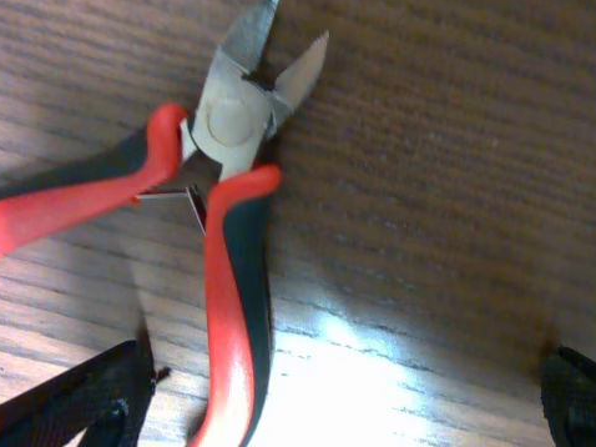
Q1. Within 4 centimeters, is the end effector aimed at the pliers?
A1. No

